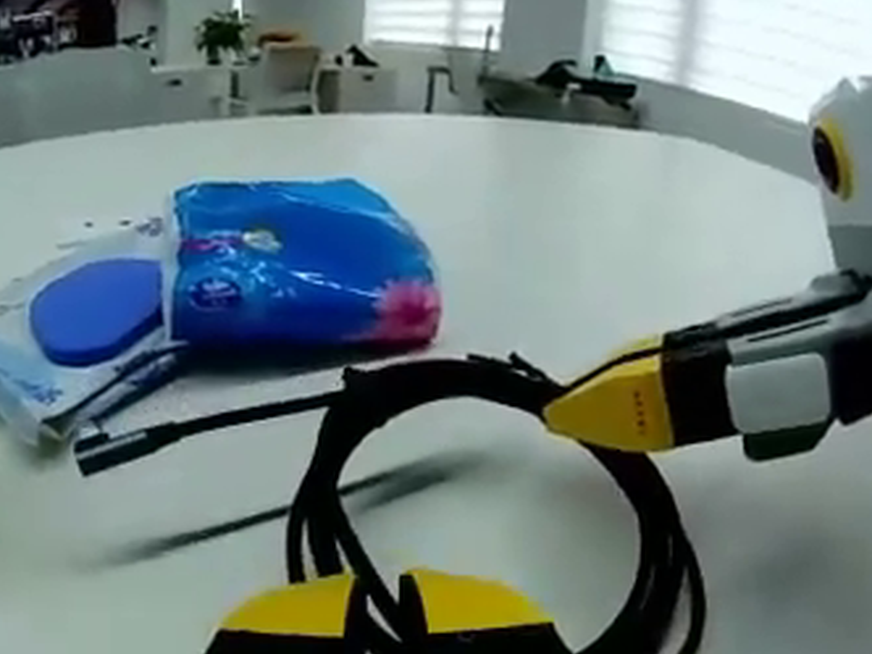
The image puts the blue tissue pack near <282, 261> at a depth of 25.7 cm.
The image puts the blue disc at a depth of 26.6 cm.
Measured in 3D, the distance from the blue disc near <101, 305> to the blue tissue pack near <282, 261> is 10.6 cm.
Physically, the blue tissue pack near <282, 261> is about 12.5 cm in length.
